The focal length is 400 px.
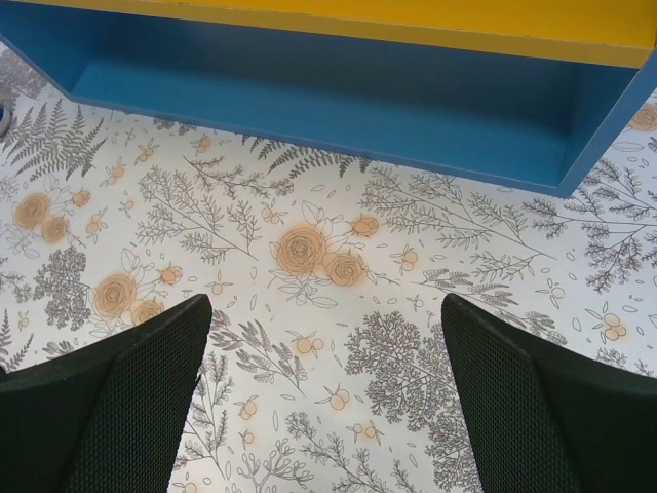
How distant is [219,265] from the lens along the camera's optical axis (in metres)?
0.34

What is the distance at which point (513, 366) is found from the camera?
91mm

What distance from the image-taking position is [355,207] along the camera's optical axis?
0.34 m

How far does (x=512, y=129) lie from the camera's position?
32.0 centimetres

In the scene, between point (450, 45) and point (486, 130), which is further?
point (486, 130)

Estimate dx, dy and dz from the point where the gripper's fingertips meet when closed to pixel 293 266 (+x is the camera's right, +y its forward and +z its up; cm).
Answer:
(-2.8, 18.1, 0.6)

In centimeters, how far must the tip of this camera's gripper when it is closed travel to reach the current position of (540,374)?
8.2

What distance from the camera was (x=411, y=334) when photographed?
294mm

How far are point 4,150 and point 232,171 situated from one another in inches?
11.09

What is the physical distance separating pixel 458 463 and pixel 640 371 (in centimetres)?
13.2

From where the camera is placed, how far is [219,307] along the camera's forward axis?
331 mm

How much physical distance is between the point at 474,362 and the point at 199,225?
0.30m

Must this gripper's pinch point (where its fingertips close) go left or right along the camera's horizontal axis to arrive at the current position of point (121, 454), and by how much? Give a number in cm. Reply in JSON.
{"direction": "left", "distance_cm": 4.3}

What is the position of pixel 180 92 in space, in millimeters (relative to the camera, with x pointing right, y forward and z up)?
(-150, 404, 159)

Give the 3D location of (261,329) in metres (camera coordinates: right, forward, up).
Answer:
(-0.053, 0.318, -0.062)

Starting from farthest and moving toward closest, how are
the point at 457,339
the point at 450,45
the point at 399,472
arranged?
the point at 399,472
the point at 450,45
the point at 457,339

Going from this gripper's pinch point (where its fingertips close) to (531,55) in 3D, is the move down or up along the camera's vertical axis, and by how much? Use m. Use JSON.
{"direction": "up", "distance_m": 0.117}

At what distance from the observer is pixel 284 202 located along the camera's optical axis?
0.35m

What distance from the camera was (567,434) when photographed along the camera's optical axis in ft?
0.23

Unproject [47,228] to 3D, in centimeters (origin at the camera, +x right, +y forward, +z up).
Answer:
(-27.8, 39.4, 2.2)

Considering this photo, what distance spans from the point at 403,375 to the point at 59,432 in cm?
24.8

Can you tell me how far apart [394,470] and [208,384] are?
0.492ft

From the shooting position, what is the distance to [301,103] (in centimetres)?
37.0

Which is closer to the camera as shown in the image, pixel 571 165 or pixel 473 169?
pixel 571 165

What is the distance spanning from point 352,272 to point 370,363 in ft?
0.23

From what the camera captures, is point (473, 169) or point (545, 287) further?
point (473, 169)

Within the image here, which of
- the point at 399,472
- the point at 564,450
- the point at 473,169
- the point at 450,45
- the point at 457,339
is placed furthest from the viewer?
the point at 473,169
